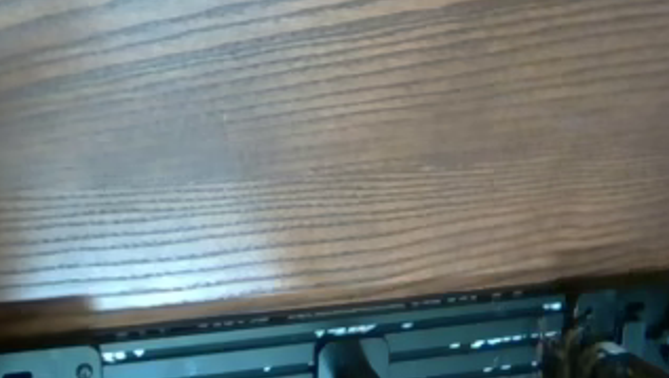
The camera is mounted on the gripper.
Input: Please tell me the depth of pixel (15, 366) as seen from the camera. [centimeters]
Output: About 35.9 centimeters from the camera.
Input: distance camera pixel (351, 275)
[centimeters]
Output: Somewhere near 44.9 centimeters.
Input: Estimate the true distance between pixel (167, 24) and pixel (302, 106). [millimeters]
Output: Somewhere around 93 millimeters.
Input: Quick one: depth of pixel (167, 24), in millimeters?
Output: Close to 364 millimeters.
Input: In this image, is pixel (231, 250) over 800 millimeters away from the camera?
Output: nope
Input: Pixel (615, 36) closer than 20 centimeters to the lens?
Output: nope
